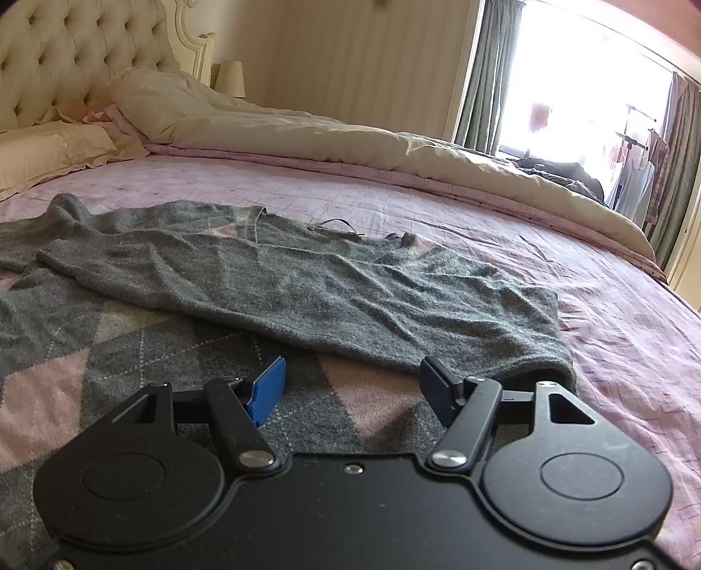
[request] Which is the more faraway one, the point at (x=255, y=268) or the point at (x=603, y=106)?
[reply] point at (x=603, y=106)
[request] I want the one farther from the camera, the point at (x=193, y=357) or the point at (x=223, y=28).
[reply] point at (x=223, y=28)
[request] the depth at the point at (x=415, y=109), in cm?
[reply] 185.7
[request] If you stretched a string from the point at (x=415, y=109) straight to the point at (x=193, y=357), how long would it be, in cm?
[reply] 212.8
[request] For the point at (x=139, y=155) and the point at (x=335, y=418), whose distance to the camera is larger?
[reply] point at (x=139, y=155)
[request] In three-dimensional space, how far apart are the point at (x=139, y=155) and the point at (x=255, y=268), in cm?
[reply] 70.5
